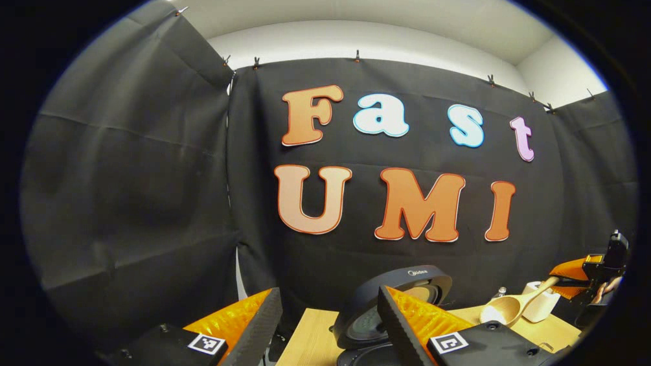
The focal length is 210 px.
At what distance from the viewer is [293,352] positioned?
0.431m

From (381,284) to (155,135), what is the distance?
2.442 feet

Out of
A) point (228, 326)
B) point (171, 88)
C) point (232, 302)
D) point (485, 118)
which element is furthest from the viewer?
point (232, 302)

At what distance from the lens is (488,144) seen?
26.81 inches

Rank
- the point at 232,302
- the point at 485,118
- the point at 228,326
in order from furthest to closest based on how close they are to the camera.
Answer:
the point at 232,302, the point at 485,118, the point at 228,326

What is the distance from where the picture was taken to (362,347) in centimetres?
30.1

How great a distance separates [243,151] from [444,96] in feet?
3.187

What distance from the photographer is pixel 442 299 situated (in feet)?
1.023

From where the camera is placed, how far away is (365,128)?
819 mm

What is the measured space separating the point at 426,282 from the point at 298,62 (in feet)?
3.779

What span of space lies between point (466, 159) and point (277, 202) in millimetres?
837

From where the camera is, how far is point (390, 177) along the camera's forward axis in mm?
770

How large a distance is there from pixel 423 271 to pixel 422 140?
641 mm

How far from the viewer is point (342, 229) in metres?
0.801

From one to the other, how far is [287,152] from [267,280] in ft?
2.304

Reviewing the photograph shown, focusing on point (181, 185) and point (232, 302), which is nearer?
point (181, 185)

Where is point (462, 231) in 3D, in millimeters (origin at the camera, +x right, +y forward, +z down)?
(556, 687, 209)

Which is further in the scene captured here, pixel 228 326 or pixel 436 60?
pixel 436 60

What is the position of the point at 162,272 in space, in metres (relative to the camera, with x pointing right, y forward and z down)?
(-0.496, 0.422, 0.289)

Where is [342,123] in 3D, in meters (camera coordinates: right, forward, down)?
(0.071, 0.843, -0.287)

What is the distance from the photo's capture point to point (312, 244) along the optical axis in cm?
83.0

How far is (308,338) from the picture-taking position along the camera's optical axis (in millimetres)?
520
